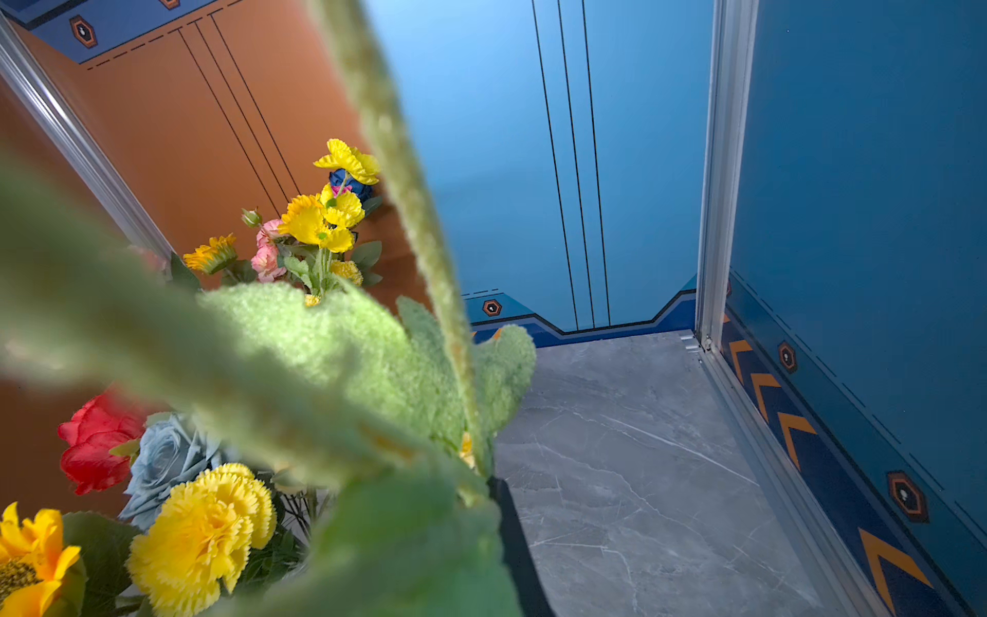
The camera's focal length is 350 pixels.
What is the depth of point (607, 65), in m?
0.560
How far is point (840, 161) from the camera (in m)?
0.348
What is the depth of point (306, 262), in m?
0.520
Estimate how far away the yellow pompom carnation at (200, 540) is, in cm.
22.6
